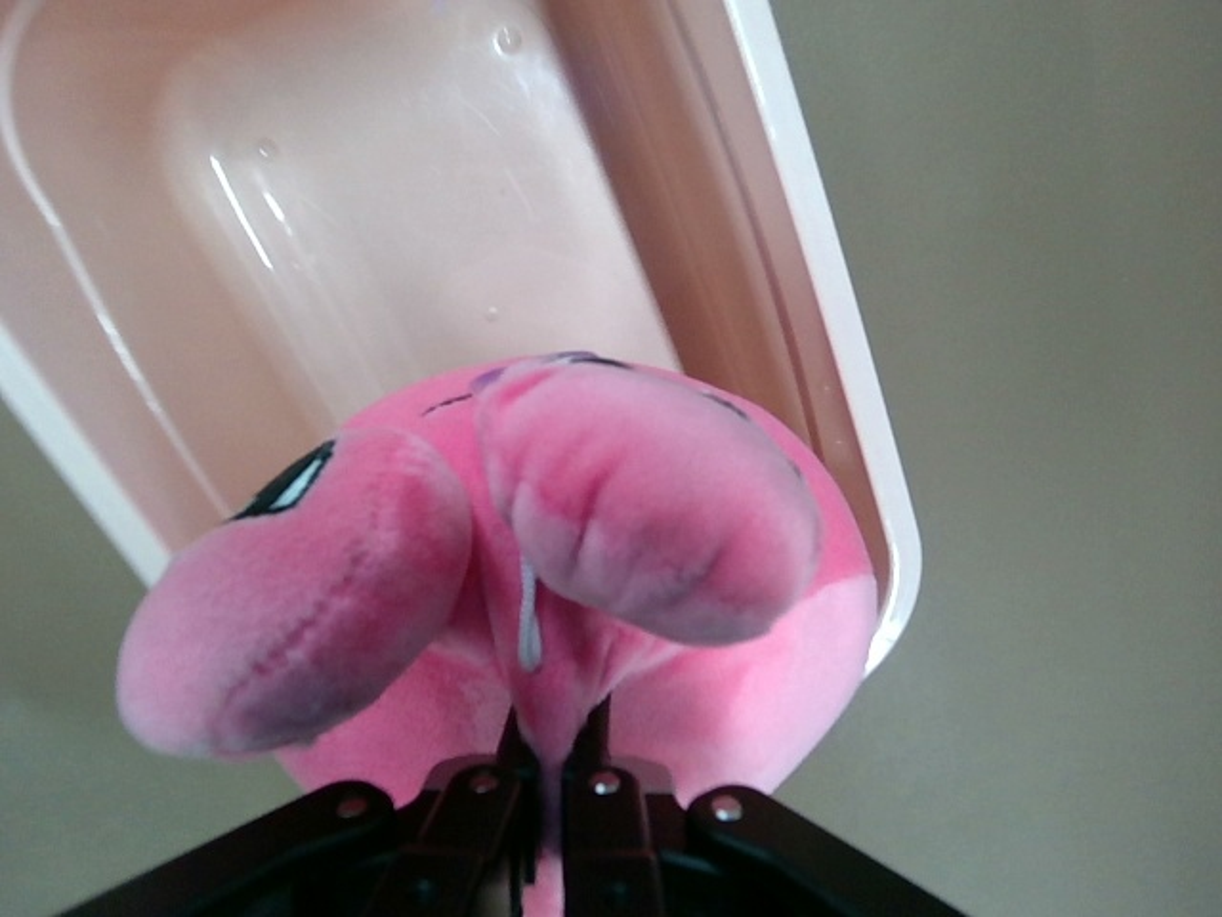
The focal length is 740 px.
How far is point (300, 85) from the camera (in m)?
0.308
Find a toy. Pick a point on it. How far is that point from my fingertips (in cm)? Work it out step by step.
Where the fingertips would meet: at (567, 730), depth ~ 16.4 cm
Toy: at (541, 535), depth ~ 12.5 cm
Forward = object depth - fingertip depth = 12.5 - 16.4 = -3.9 cm
Right of the fingertips ~ -0.2 cm
Down from the fingertips ~ -4.7 cm
Straight-line distance = sqrt(forward**2 + right**2 + down**2) = sqrt((-3.9)**2 + (-0.2)**2 + (-4.7)**2) = 6.1 cm
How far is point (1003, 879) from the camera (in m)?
0.539
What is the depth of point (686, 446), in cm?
12.8
